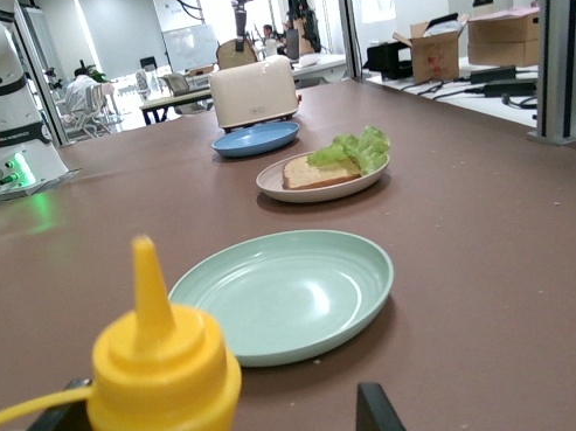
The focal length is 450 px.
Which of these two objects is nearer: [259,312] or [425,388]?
[425,388]

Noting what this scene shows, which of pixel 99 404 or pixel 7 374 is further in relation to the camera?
pixel 7 374

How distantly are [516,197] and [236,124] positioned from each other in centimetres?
87.1

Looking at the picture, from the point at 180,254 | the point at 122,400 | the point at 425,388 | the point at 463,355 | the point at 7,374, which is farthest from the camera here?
the point at 180,254

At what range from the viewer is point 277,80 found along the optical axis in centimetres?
122.8

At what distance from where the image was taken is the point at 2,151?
1050 mm

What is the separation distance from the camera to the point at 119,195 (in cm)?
86.2

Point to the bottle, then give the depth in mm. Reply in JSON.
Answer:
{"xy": [164, 400], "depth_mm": 120}

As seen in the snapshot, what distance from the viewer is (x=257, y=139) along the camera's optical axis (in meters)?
1.018

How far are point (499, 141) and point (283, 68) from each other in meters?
0.666

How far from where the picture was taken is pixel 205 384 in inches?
4.93

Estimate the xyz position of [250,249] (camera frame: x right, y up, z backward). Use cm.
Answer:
(-4.0, -3.6, -47.7)

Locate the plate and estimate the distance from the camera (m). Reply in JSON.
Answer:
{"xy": [279, 190], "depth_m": 0.615}

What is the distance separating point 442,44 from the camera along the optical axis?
1.376m

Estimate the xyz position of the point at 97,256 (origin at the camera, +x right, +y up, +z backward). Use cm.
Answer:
(-25.7, -5.5, -59.3)

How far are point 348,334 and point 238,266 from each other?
6.96 inches

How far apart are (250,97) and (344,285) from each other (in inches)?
36.57

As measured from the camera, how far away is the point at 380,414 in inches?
4.93

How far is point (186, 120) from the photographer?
65.28 inches
